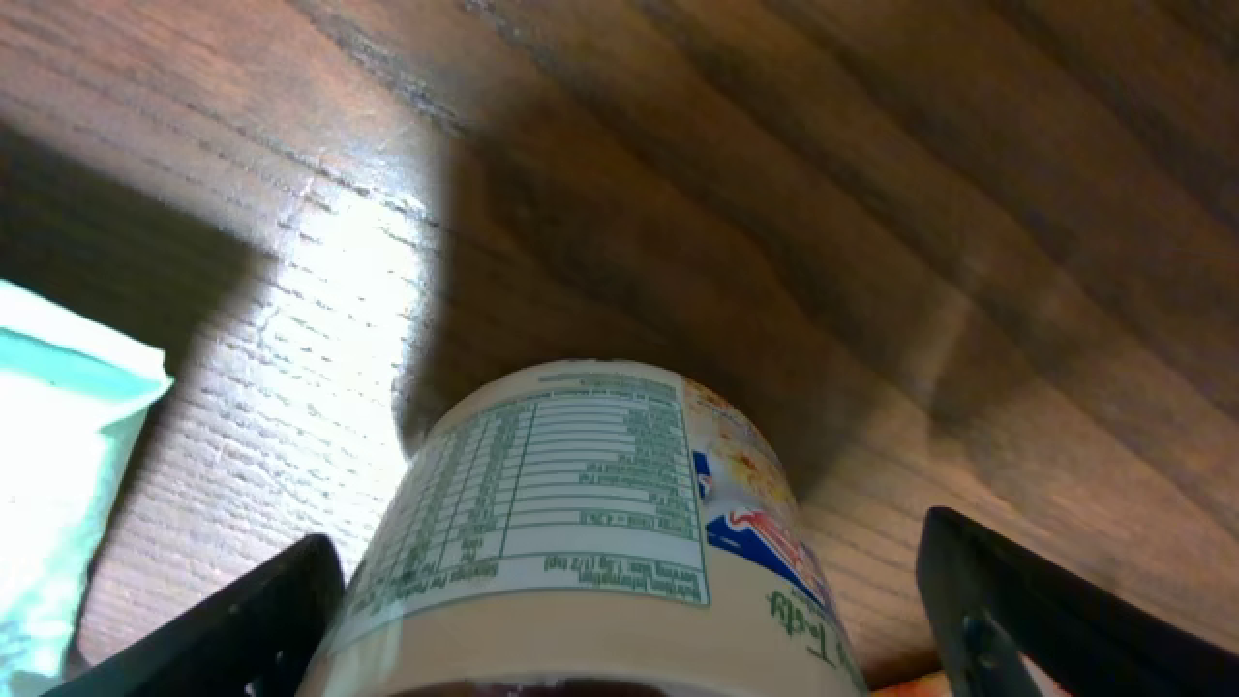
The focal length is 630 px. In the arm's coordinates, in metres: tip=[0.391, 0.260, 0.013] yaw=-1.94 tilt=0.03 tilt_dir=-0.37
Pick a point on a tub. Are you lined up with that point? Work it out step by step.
Tub: at (603, 533)
Where the gripper would land: (613, 490)
Error right in the picture ≈ -0.001 m
Error up in the picture ≈ 0.025 m (measured parallel to the ground, though from here the point appears below the landing spot)
Picture right, in the arm's axes = (cos(yaw), sin(yaw)) = (cos(-1.94), sin(-1.94)) = (-0.361, -0.933)
Picture up, in the arm's axes = (-sin(yaw), cos(yaw)) = (0.933, -0.361)
Move = error right * picture right + error up * picture up = -0.001 * (-0.361, -0.933) + 0.025 * (0.933, -0.361) = (0.024, -0.008) m
New position = tip + move = (0.391, 0.260) + (0.024, -0.008) = (0.415, 0.252) m
Distance to move = sqrt(0.024^2 + (-0.008)^2) = 0.025 m
Lined up (within 0.02 m)? 0.025 >= 0.02, so no
